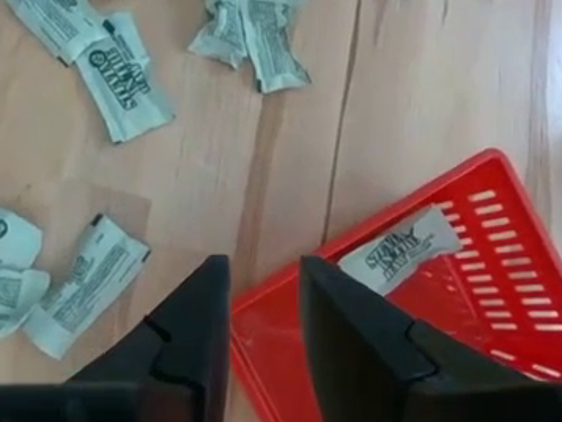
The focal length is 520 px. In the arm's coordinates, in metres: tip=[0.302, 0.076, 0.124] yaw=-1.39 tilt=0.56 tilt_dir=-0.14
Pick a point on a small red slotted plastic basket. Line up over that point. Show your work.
Small red slotted plastic basket: at (493, 293)
Where the gripper would land: (193, 284)
Offset right in the picture ≈ 0.153 m
Offset up in the picture ≈ -0.005 m
Picture right, in the arm's axes = (cos(yaw), sin(yaw)) = (cos(-1.39), sin(-1.39)) = (0.180, -0.984)
Picture up, in the arm's axes = (-sin(yaw), cos(yaw)) = (0.984, 0.180)
Move = offset right × picture right + offset up × picture up = 0.153 × (0.180, -0.984) + (-0.005) × (0.984, 0.180) = (0.023, -0.151) m
Target = tip + move = (0.302, 0.076) + (0.023, -0.151) = (0.325, -0.075) m
Distance to move = √(0.023² + (-0.151)²) = 0.153 m
Lined up already (within 0.02 m)? 0.153 ≥ 0.02, so no
